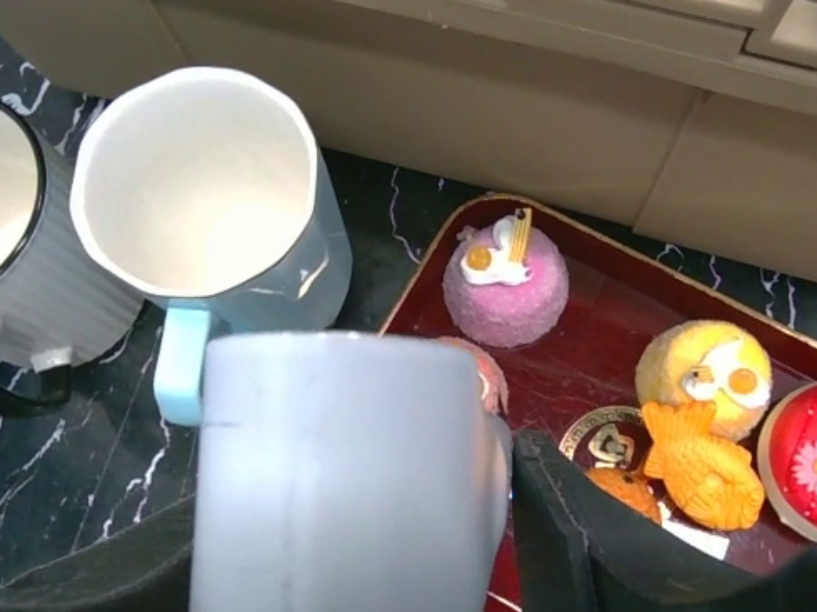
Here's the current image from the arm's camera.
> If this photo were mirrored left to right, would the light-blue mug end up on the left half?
no
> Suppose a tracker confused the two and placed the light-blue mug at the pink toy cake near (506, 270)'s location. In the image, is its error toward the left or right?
right
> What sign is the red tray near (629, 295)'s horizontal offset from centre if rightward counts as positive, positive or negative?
positive
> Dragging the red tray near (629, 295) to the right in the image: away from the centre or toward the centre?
away from the centre
